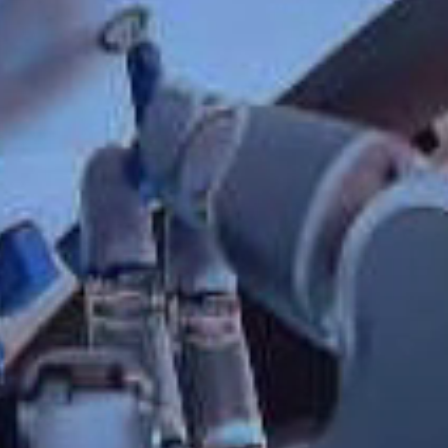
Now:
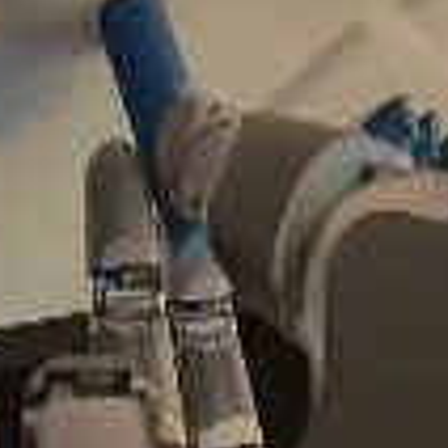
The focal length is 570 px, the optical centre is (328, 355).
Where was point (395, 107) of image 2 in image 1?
[12, 235]
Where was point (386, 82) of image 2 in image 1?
out of view
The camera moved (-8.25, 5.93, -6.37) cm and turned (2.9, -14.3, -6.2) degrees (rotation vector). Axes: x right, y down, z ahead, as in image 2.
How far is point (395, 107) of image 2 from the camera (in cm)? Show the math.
In image 1: (12, 235)
Lens distortion: too large to triangulate
Estimated depth ~ 24.6 cm
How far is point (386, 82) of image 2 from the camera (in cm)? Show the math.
In image 1: out of view, so can't triangulate
Estimated depth ~ 23.5 cm
